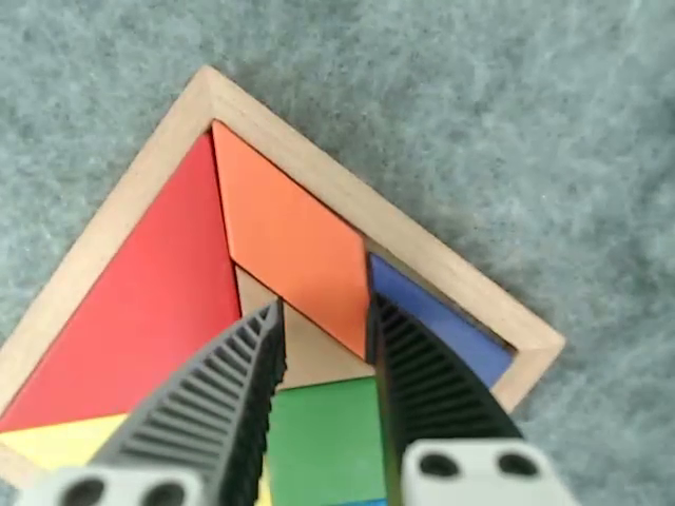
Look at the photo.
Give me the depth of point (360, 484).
It's about 13.4 centimetres away.
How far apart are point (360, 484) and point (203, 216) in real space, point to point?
The distance is about 8.5 centimetres.
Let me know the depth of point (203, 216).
12.0 centimetres from the camera.
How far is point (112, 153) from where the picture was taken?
The camera is 12.8 centimetres from point (112, 153).
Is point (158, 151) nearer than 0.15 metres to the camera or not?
yes
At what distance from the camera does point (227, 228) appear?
12.0 centimetres, roughly.
